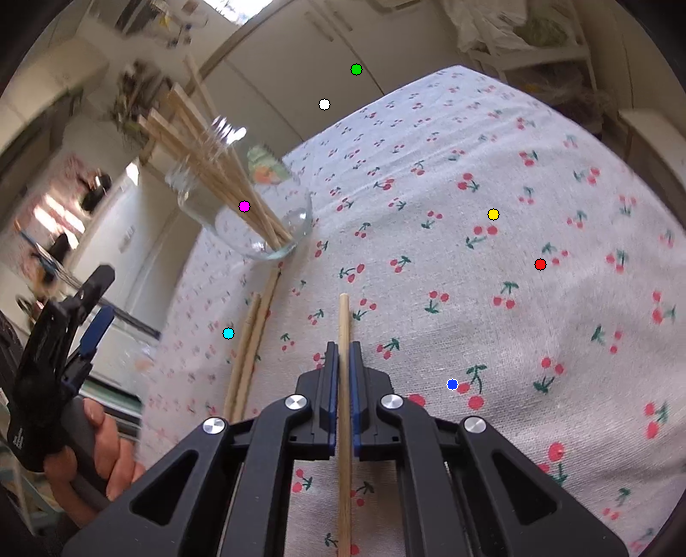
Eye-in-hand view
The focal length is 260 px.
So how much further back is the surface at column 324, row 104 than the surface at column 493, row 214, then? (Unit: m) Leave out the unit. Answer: 0.666
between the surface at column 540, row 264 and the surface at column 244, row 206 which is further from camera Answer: surface at column 244, row 206
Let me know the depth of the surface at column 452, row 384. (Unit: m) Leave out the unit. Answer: 0.094
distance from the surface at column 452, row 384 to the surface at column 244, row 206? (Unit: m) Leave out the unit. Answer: 0.183
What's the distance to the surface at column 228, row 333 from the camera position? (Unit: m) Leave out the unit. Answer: 0.211
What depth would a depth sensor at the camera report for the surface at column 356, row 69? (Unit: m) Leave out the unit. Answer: 0.655
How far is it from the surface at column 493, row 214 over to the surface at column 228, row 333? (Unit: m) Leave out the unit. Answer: 0.216
